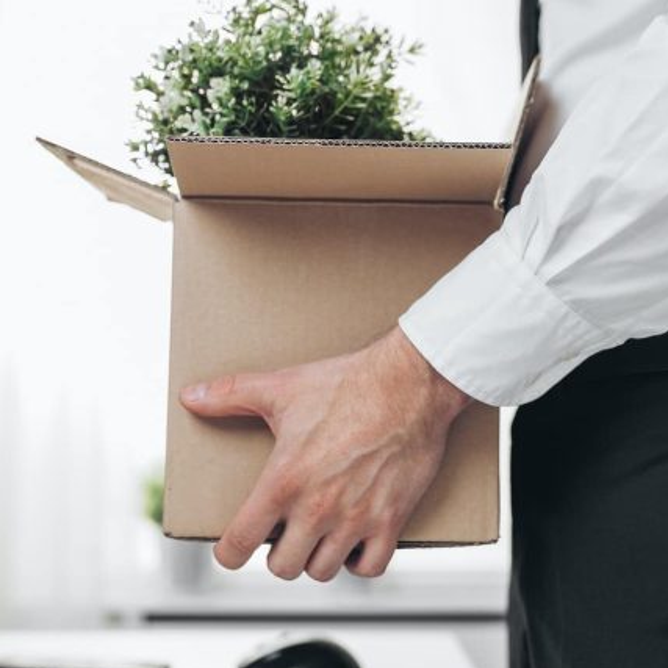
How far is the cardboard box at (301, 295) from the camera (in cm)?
73.0
